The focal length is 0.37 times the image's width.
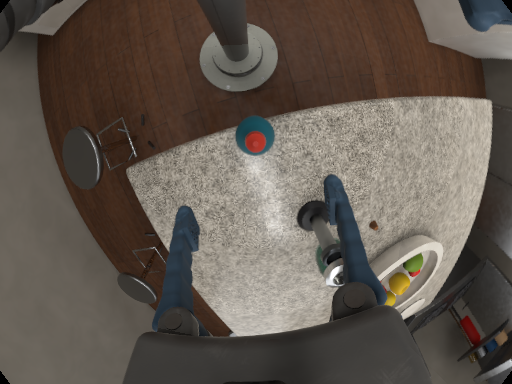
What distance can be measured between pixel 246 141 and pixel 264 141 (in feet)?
0.084

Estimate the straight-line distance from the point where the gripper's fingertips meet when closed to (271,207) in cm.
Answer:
31.8

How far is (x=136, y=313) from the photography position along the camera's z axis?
1981 mm

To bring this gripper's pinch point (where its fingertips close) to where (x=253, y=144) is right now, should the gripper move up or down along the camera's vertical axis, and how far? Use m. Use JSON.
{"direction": "up", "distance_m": 0.078}

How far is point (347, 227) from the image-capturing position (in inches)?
3.96

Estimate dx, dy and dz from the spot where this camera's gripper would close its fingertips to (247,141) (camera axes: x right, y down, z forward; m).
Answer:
(-0.014, -0.084, 0.085)

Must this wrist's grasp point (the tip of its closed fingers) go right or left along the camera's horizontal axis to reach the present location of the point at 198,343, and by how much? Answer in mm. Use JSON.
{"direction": "left", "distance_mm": 21}

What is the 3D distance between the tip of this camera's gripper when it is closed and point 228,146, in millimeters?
280

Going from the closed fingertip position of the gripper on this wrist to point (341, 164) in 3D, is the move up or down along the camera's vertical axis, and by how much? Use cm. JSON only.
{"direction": "up", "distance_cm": 8.2}

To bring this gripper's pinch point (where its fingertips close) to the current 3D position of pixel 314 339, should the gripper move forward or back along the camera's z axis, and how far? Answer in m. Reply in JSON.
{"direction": "back", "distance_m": 0.135}

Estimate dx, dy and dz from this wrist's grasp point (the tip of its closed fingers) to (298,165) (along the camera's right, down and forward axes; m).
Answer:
(0.100, -0.076, 0.268)

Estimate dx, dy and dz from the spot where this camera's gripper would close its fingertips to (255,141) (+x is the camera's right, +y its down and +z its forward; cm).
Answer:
(-0.3, -8.2, 7.7)

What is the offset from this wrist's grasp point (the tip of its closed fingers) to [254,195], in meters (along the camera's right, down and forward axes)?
(-0.006, -0.003, 0.299)

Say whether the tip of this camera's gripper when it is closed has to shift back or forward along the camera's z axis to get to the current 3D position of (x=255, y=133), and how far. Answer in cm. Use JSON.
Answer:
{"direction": "forward", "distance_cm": 8.2}

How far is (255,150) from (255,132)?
2.7 centimetres

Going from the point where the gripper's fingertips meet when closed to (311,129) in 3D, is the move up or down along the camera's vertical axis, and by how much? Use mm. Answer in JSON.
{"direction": "up", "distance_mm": 157}

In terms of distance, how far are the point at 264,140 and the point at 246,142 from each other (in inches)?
1.02

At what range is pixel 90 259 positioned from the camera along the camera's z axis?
5.205ft

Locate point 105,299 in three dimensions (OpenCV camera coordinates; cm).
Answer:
(-192.1, 137.2, 157.2)

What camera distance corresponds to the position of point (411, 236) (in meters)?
0.565
